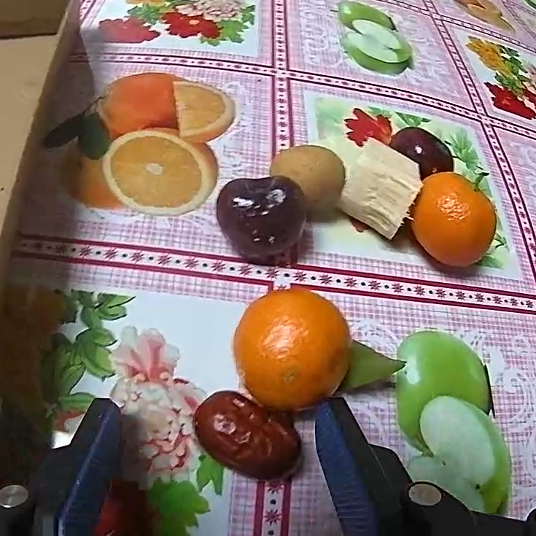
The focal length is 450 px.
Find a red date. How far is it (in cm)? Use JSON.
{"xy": [249, 440], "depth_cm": 11.2}
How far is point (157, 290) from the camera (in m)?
0.149
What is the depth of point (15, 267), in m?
0.148
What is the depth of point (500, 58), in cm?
25.1
